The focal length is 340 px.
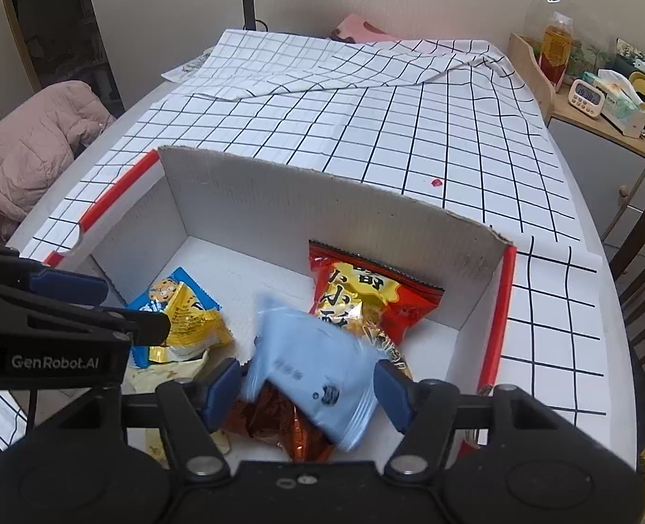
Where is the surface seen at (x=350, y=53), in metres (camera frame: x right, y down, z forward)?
(0.063, -0.441, 0.638)

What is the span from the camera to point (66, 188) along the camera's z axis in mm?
418

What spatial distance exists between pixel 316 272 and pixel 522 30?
86.0 cm

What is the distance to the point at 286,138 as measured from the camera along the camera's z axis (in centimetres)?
45.2

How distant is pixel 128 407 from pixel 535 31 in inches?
36.15

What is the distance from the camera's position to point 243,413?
0.636 ft

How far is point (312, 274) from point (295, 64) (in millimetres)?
534

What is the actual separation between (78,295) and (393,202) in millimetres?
202

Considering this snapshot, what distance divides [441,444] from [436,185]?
0.366 meters

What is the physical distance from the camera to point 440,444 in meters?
0.062

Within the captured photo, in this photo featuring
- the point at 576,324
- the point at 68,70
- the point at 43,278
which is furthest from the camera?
the point at 68,70

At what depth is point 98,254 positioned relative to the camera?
0.229 meters

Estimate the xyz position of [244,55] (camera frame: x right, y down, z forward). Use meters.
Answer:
(-0.165, -0.456, 0.650)

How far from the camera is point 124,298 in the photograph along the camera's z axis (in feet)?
0.891

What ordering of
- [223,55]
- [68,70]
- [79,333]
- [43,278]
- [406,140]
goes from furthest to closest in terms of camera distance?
[68,70], [223,55], [406,140], [43,278], [79,333]

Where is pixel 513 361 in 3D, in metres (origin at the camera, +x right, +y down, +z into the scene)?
(0.161, 0.080, 0.251)

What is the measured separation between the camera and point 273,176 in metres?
0.238

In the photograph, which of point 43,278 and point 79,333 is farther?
point 43,278

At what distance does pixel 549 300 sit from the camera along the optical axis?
28.6 centimetres

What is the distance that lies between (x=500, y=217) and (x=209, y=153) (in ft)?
1.013

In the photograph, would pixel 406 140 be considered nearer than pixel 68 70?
Yes

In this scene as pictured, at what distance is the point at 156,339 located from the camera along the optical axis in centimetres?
16.1

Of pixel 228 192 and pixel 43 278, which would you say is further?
pixel 228 192
